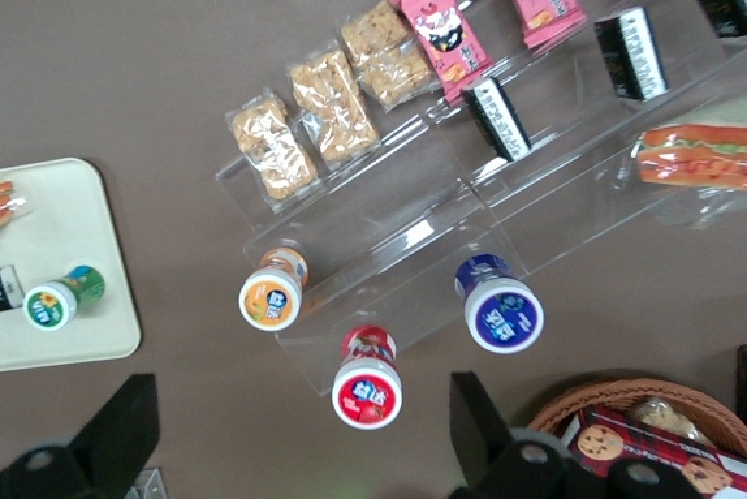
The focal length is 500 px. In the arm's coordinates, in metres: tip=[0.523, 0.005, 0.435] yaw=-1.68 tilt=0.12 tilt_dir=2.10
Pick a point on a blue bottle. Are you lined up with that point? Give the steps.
Blue bottle: at (502, 313)
Where the gripper would land: (371, 174)
Gap right in the picture ~ 0.107 m
Gap up in the picture ~ -0.073 m
Picture right, in the arm's axes = (cos(yaw), sin(yaw)) = (cos(-1.68), sin(-1.68)) = (-0.109, -0.994)
Picture up, in the arm's axes = (-sin(yaw), cos(yaw)) = (0.994, -0.109)
Move = gap right * picture right + gap up * picture up = 0.107 * (-0.109, -0.994) + (-0.073) * (0.994, -0.109) = (-0.084, -0.098) m
Goal = tip + move = (0.523, 0.005) + (-0.084, -0.098) = (0.439, -0.093) m
Length of the move = sqrt((-0.084)**2 + (-0.098)**2) = 0.129 m
Lined up (within 0.02 m)? 0.129 >= 0.02, so no
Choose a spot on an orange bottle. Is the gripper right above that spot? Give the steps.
Orange bottle: at (272, 299)
Where the gripper would land: (371, 174)
Gap right in the picture ~ -0.081 m
Gap up in the picture ~ -0.085 m
Picture right, in the arm's axes = (cos(yaw), sin(yaw)) = (cos(-1.68), sin(-1.68)) = (-0.109, -0.994)
Picture up, in the arm's axes = (-sin(yaw), cos(yaw)) = (0.994, -0.109)
Move = gap right * picture right + gap up * picture up = -0.081 * (-0.109, -0.994) + (-0.085) * (0.994, -0.109) = (-0.076, 0.090) m
Goal = tip + move = (0.523, 0.005) + (-0.076, 0.090) = (0.447, 0.095) m
Length of the move = sqrt((-0.076)**2 + 0.090**2) = 0.118 m
Lined up (within 0.02 m)? 0.118 >= 0.02, so no
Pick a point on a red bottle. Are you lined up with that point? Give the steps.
Red bottle: at (366, 394)
Where the gripper would land: (371, 174)
Gap right in the picture ~ 0.004 m
Gap up in the picture ~ -0.141 m
Picture right, in the arm's axes = (cos(yaw), sin(yaw)) = (cos(-1.68), sin(-1.68)) = (-0.109, -0.994)
Picture up, in the arm's axes = (-sin(yaw), cos(yaw)) = (0.994, -0.109)
Move = gap right * picture right + gap up * picture up = 0.004 * (-0.109, -0.994) + (-0.141) * (0.994, -0.109) = (-0.141, 0.011) m
Goal = tip + move = (0.523, 0.005) + (-0.141, 0.011) = (0.382, 0.016) m
Length of the move = sqrt((-0.141)**2 + 0.011**2) = 0.141 m
Lined up (within 0.02 m)? 0.141 >= 0.02, so no
